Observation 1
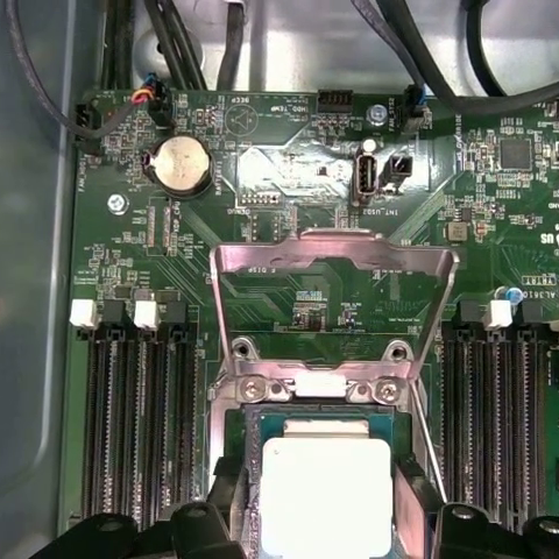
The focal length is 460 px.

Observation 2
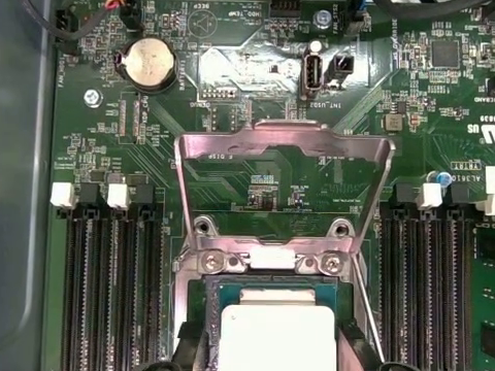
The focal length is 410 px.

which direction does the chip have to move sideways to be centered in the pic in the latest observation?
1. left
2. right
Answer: 1
